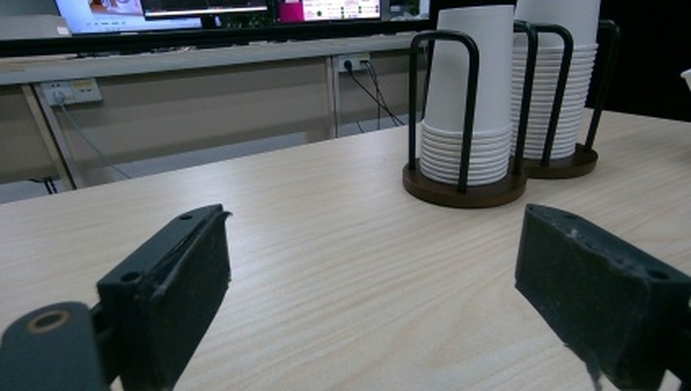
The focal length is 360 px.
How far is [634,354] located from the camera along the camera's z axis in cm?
6.0

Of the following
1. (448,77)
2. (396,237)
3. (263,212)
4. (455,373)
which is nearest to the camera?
(455,373)

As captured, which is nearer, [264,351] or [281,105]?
[264,351]

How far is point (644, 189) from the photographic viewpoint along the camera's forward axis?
294 mm

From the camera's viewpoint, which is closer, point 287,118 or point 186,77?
point 186,77

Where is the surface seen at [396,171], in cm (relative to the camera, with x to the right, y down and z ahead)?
(5.2, -2.5, 36.1)

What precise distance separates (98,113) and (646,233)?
1.584 meters

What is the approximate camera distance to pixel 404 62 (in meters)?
1.729

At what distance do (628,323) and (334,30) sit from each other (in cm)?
120.0

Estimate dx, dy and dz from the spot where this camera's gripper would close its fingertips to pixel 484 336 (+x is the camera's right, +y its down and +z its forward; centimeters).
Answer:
(5.6, 5.9, 5.2)

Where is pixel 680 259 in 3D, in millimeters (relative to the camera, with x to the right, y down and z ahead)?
(199, 38, 209)

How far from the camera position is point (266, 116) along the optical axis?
60.86 inches

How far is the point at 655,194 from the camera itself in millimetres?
285

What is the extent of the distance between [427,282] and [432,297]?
0.49 inches

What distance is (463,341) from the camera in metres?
0.164

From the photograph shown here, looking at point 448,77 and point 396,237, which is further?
point 448,77

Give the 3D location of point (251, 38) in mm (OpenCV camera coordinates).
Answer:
(-277, -467, 1041)

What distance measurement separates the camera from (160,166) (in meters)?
1.459

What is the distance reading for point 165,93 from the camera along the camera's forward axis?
4.477 feet

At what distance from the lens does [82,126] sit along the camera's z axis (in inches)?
51.15

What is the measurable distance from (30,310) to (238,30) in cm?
99.1

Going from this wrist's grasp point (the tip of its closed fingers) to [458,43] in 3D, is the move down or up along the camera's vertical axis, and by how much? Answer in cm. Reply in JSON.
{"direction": "up", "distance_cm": 11.9}

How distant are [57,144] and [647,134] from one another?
1658 mm

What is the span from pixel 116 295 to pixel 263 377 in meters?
0.111

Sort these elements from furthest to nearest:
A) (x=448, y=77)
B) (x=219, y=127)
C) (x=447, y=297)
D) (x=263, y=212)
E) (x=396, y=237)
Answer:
(x=219, y=127), (x=263, y=212), (x=448, y=77), (x=396, y=237), (x=447, y=297)

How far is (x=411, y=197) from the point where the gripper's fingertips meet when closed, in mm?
197

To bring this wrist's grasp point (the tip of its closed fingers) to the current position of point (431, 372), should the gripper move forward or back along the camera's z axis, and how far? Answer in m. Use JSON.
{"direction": "forward", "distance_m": 0.037}
